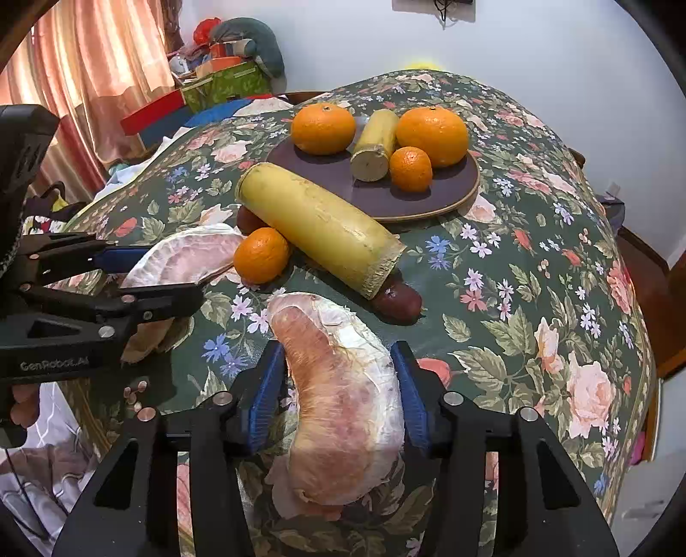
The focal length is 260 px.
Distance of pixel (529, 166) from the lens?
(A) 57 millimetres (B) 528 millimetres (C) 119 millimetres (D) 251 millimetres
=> D
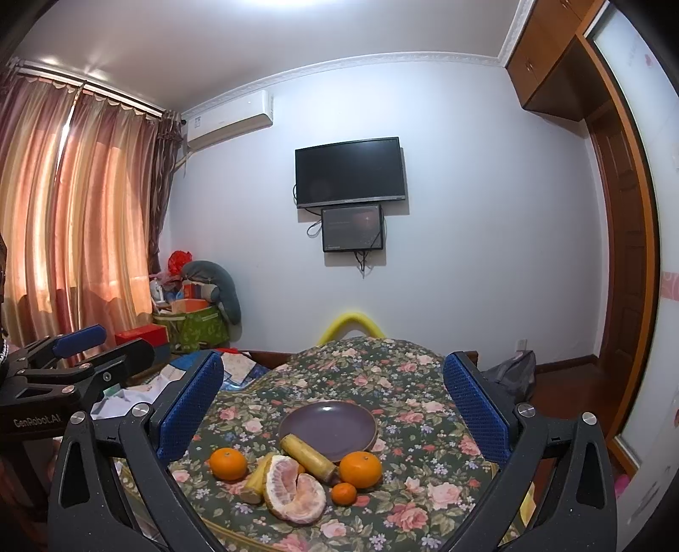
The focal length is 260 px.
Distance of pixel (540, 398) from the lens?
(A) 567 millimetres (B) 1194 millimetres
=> B
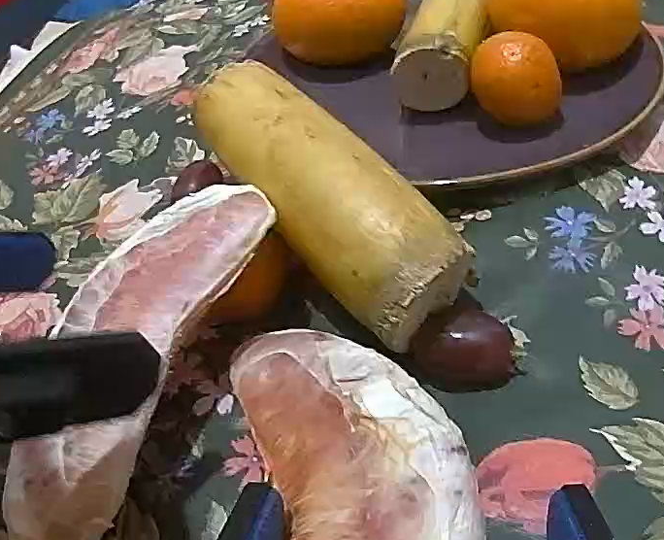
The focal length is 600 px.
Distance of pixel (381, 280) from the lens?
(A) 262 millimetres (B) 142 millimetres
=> B
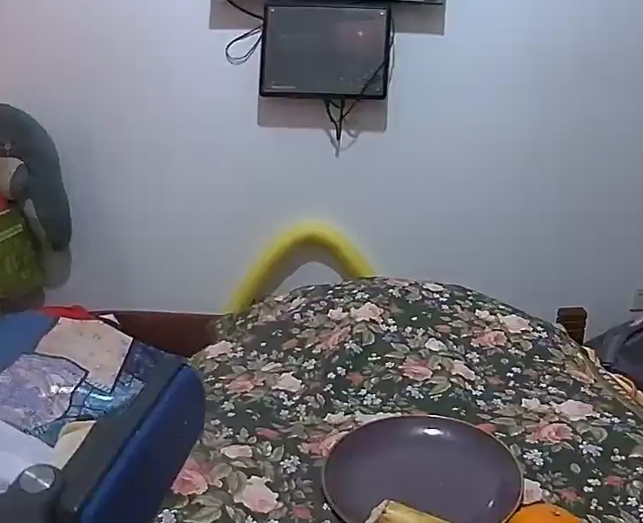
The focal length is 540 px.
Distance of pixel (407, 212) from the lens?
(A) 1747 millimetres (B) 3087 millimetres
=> A
